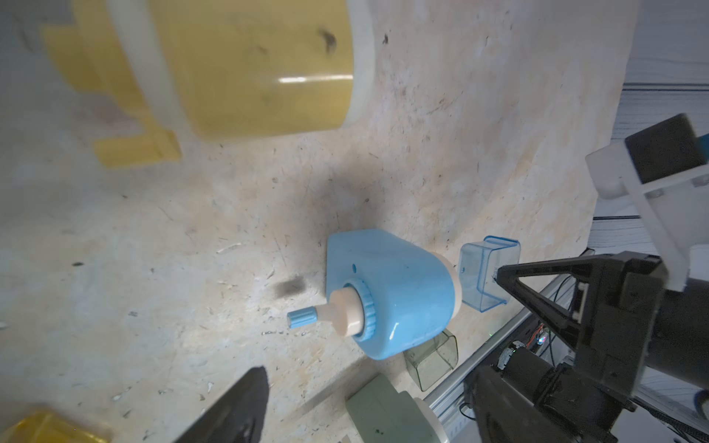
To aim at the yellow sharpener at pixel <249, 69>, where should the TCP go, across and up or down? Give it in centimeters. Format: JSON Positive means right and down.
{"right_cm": -3, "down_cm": -9}

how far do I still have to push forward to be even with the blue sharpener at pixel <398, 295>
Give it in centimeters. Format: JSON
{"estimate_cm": 4}

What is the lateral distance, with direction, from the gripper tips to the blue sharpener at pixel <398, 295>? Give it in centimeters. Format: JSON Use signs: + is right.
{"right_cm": 2}

